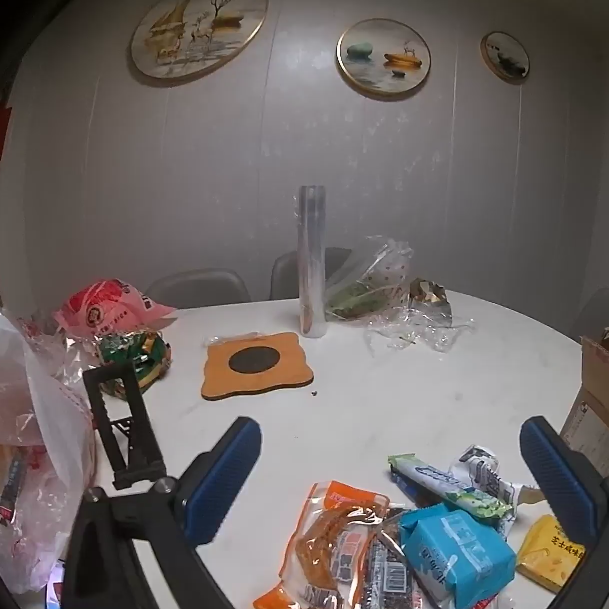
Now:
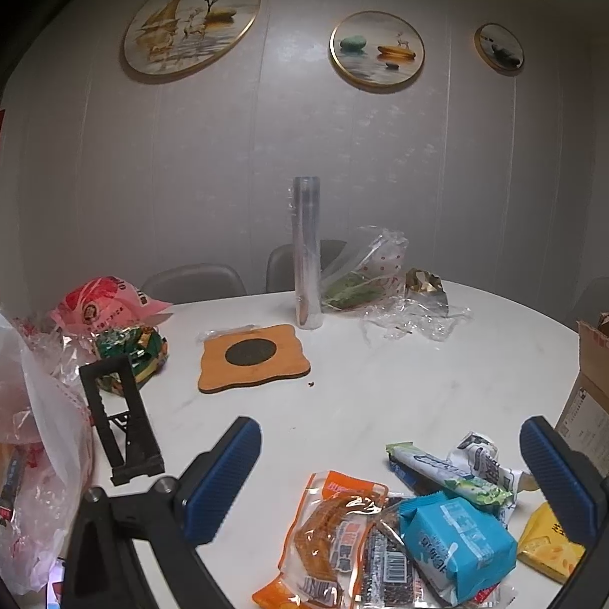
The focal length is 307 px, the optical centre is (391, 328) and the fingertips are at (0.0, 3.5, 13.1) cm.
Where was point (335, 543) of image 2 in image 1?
[336, 552]
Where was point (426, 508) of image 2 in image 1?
[426, 520]
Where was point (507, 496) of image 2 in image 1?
[507, 509]
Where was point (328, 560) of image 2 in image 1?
[328, 569]
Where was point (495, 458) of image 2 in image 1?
[496, 471]
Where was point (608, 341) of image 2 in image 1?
out of view
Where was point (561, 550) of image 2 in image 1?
[559, 562]
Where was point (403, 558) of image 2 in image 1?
[403, 569]
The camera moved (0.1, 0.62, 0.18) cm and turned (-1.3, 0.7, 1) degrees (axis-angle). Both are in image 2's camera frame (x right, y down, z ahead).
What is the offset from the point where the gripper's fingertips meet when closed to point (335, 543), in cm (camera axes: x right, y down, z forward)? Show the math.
Same point in image 1: (336, 552)
Lens distortion: too large to triangulate
Depth by eye: about 21.5 cm
Right of the camera: about -4.9 cm
Down from the camera: about 18.6 cm
From the fingertips = (right, down, depth) - fingertips = (-4.9, 18.6, 21.5) - (0.0, 3.5, 13.1) = (-4.9, 15.1, 8.4) cm
Between the fingers? no
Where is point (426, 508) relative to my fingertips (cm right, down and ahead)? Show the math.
Same point in image 1: (426, 520)
Lens distortion: too large to triangulate
Depth by eye: about 20.7 cm
Right of the camera: about 2.6 cm
Down from the camera: about 13.9 cm
From the fingertips = (right, down, depth) - fingertips = (2.6, 13.9, 20.7) - (0.0, 3.5, 13.1) = (2.6, 10.4, 7.6) cm
Between the fingers? no
